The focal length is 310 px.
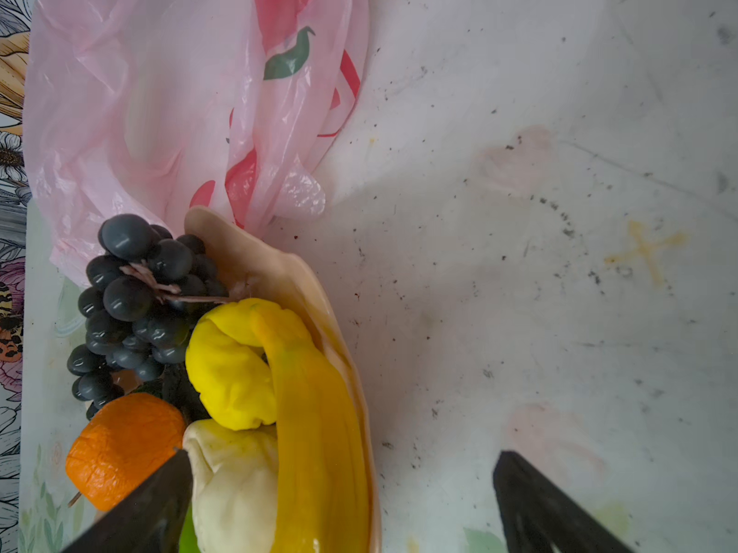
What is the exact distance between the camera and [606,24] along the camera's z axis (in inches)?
6.13

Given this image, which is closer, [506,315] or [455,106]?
[506,315]

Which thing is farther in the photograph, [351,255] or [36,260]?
[36,260]

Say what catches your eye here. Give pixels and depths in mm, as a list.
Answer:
- banana [317, 431]: 102 mm

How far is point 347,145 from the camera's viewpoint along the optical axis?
8.51 inches

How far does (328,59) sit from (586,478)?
9.29 inches

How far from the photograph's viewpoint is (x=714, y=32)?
0.456 feet

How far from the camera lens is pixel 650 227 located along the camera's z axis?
0.456 ft

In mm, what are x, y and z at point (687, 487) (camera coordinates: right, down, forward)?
(119, 74, 123)

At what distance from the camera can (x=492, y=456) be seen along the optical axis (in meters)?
0.15

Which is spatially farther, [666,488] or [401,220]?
[401,220]

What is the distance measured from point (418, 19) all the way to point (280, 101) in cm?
9.9

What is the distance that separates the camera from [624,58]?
0.15 m

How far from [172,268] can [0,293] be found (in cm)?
77.7

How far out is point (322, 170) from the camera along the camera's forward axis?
224mm

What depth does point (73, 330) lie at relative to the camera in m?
0.41

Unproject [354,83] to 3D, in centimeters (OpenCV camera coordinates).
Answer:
(-1.1, -12.2, 21.7)

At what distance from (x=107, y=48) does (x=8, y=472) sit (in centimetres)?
71.1
